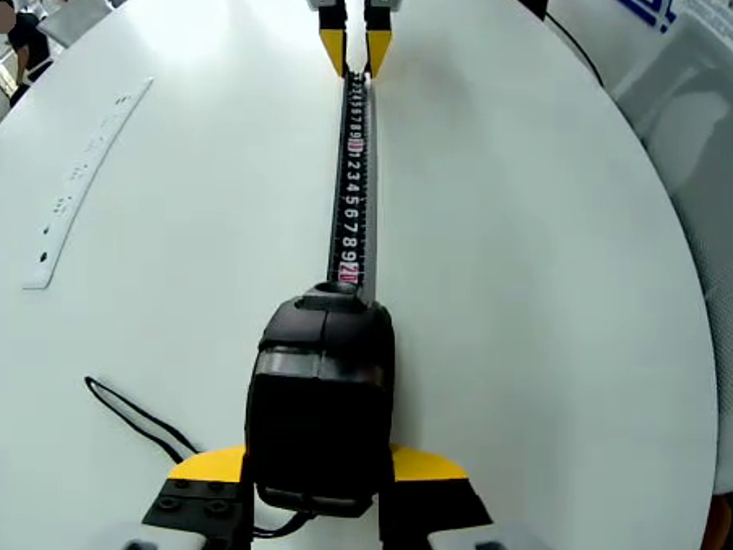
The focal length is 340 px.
(1) Compare the depth of the surface at (272, 497) and the surface at (216, 91); which is closer to the camera?
Solution: surface at (272, 497)
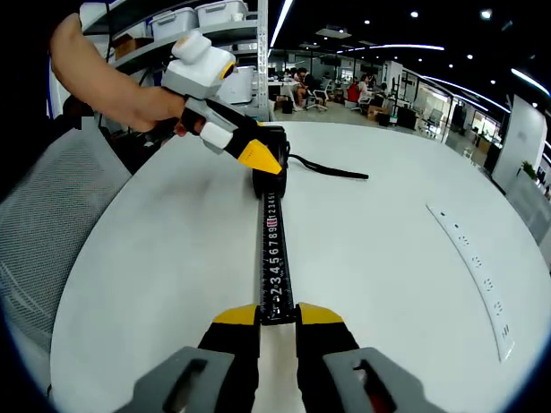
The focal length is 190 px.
(2) Compare the depth of the surface at (390, 89) and the surface at (317, 249); which is closer to the camera?
Solution: surface at (317, 249)
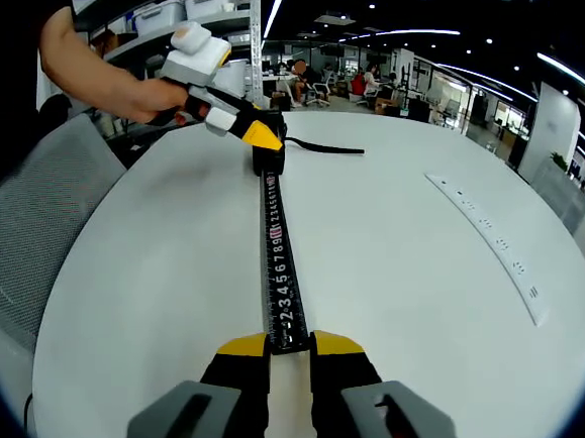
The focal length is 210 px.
(3) Compare the depth of the surface at (174, 191) and the surface at (440, 353); which is closer to the camera?
Solution: surface at (440, 353)
